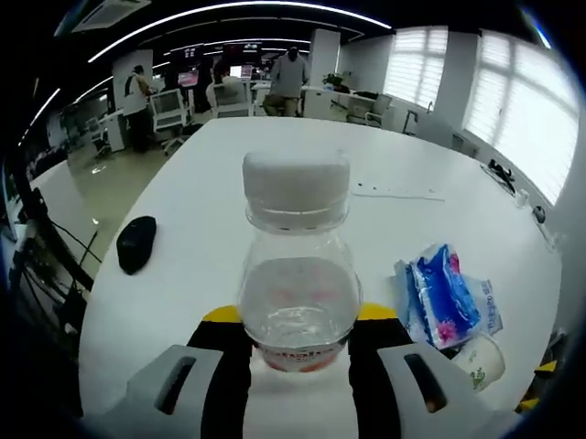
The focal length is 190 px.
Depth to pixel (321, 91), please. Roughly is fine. ~248 cm
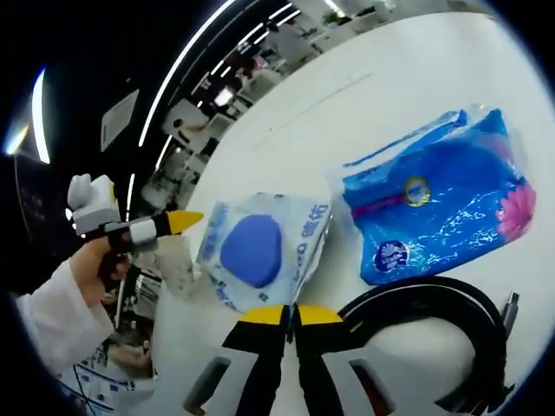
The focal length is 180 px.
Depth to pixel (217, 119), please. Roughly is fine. ~227 cm
